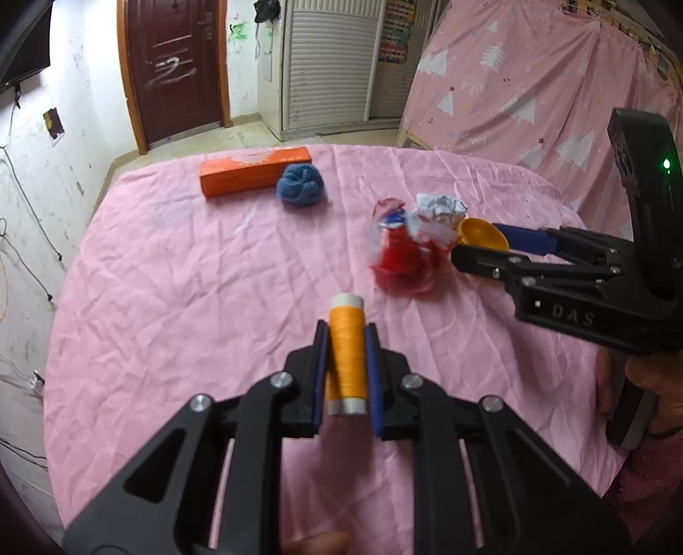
hey which is further back, the surface at (x=234, y=65) or the surface at (x=123, y=308)
(a) the surface at (x=234, y=65)
(b) the surface at (x=123, y=308)
Answer:
(a) the surface at (x=234, y=65)
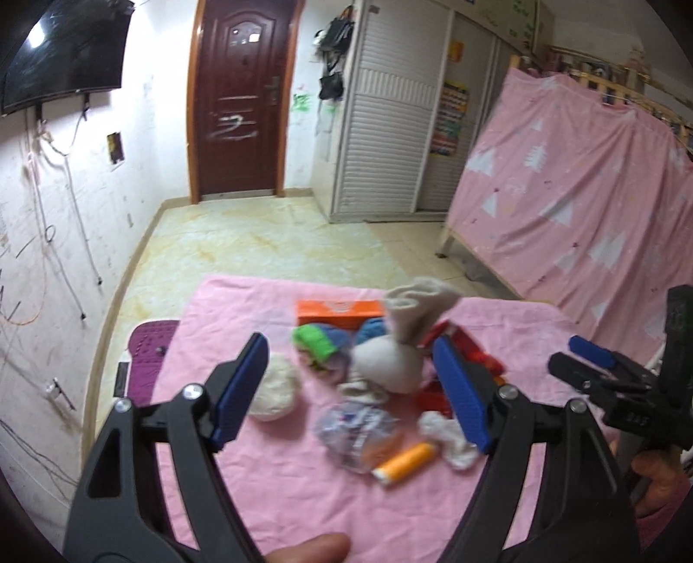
hey which is further back, the surface at (x=247, y=210) or the surface at (x=176, y=256)
(a) the surface at (x=176, y=256)
(b) the surface at (x=247, y=210)
Answer:
(b) the surface at (x=247, y=210)
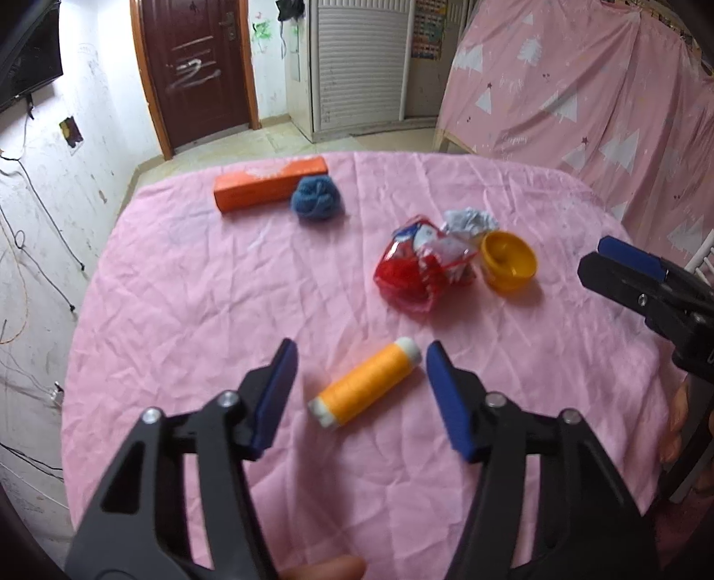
hey which is further back, the surface at (x=442, y=291) or the surface at (x=199, y=220)
(a) the surface at (x=199, y=220)
(b) the surface at (x=442, y=291)
Answer:
(a) the surface at (x=199, y=220)
